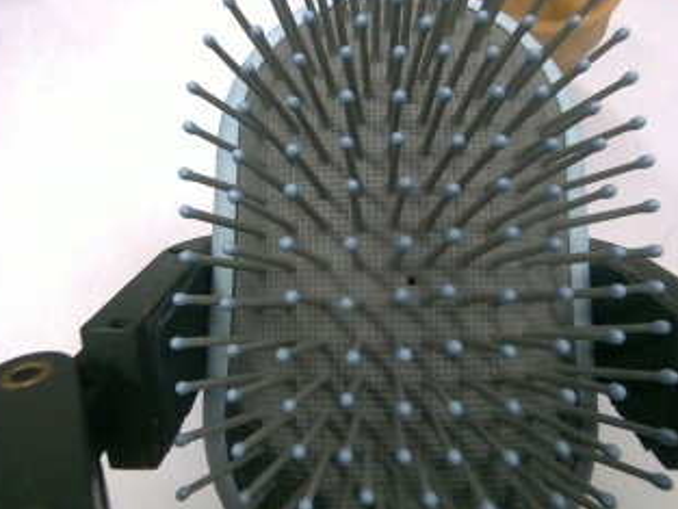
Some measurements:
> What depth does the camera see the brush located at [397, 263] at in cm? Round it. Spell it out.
Eight centimetres
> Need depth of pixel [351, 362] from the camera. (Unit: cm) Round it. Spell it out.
Eight centimetres
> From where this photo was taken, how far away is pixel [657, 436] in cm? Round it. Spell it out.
Six centimetres
